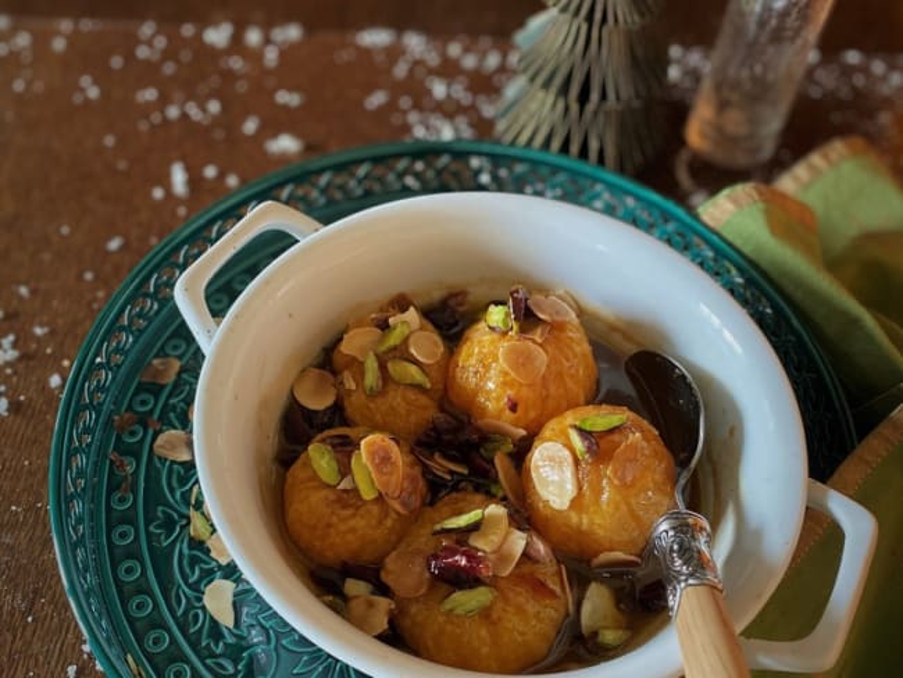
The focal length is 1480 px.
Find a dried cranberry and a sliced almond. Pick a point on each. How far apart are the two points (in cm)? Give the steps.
Dried cranberry: at (459, 566), depth ≈ 33.3 cm
Sliced almond: at (553, 474), depth ≈ 34.8 cm
Difference in the image plane ≈ 2.9 cm
Depth difference = 34.8 − 33.3 = 1.5 cm
Straight-line distance = √(difference in the image plane² + depth difference²) = √(2.9² + 1.5²) = 3.3 cm
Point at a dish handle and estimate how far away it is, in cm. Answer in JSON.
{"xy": [224, 254], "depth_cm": 35.7}
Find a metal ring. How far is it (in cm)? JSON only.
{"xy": [684, 553], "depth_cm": 32.4}
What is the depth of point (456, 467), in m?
0.360
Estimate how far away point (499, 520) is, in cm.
34.1
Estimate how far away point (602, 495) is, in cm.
34.4
